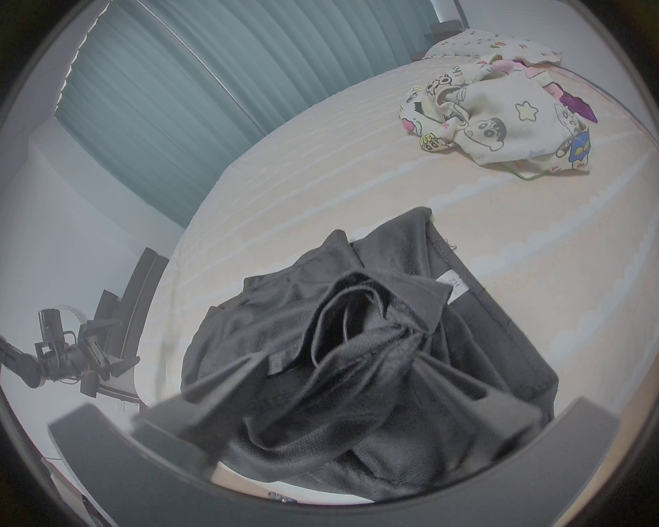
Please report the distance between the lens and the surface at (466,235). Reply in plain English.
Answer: 12.4 cm or so.
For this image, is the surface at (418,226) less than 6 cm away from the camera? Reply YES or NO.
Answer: NO.
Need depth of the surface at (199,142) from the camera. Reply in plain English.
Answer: It's about 116.5 cm away.
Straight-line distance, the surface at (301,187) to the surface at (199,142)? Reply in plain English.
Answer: Around 169.8 cm.
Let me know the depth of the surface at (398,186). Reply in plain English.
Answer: About 18.6 cm.
